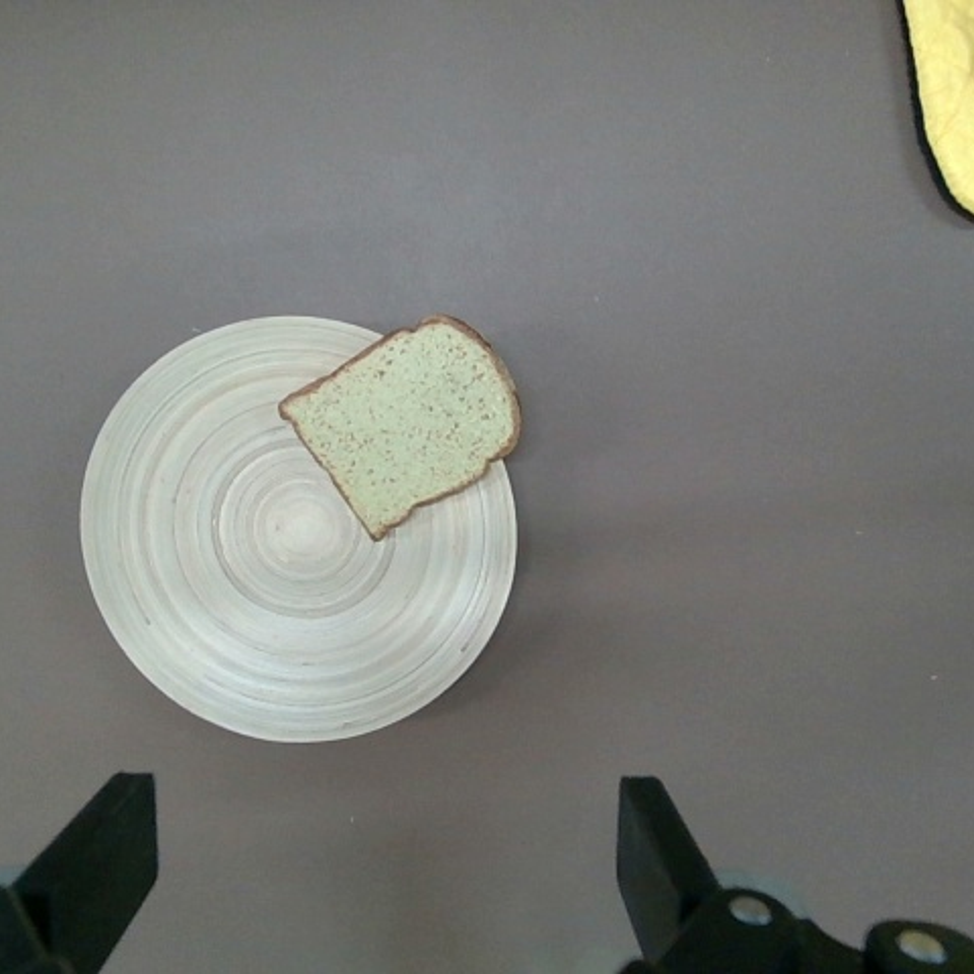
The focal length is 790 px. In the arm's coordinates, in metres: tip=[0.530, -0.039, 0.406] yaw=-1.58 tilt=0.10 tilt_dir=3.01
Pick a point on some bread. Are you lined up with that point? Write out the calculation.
Bread: at (404, 421)
Where the gripper would land: (432, 485)
Gap right in the image ≈ -0.017 m
Gap up in the image ≈ 0.044 m
Image right, in the arm's axes = (cos(yaw), sin(yaw)) = (cos(-1.58), sin(-1.58)) = (-0.009, -1.000)
Image up, in the arm's axes = (-sin(yaw), cos(yaw)) = (1.000, -0.009)
Move = gap right × image right + gap up × image up = -0.017 × (-0.009, -1.000) + 0.044 × (1.000, -0.009) = (0.044, 0.017) m
Target = tip + move = (0.530, -0.039) + (0.044, 0.017) = (0.574, -0.022) m
Distance to move = √(0.044² + 0.017²) = 0.047 m
Lined up (within 0.02 m)? 0.047 ≥ 0.02, so no
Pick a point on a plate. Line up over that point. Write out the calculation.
Plate: at (240, 589)
Where the gripper would land: (432, 485)
Gap right in the image ≈ -0.142 m
Gap up in the image ≈ -0.080 m
Image right, in the arm's axes = (cos(yaw), sin(yaw)) = (cos(-1.58), sin(-1.58)) = (-0.009, -1.000)
Image up, in the arm's axes = (-sin(yaw), cos(yaw)) = (1.000, -0.009)
Move = gap right × image right + gap up × image up = -0.142 × (-0.009, -1.000) + (-0.080) × (1.000, -0.009) = (-0.079, 0.143) m
Target = tip + move = (0.530, -0.039) + (-0.079, 0.143) = (0.451, 0.104) m
Distance to move = √((-0.079)² + 0.143²) = 0.163 m
Lined up before the move (within 0.02 m)? 0.163 ≥ 0.02, so no
